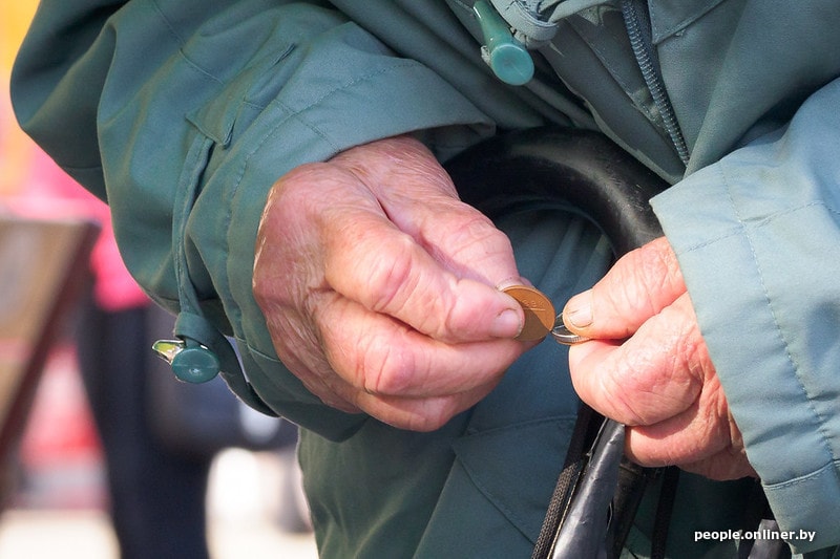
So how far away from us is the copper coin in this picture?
0.535 metres
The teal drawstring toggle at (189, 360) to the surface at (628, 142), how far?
0.202 metres
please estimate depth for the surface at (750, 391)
0.489 metres
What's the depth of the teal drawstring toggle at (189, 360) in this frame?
0.619 metres
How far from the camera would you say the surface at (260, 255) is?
0.581 metres
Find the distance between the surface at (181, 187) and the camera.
0.636 metres
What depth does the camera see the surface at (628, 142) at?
0.573 metres
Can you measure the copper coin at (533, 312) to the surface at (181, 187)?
0.183 metres
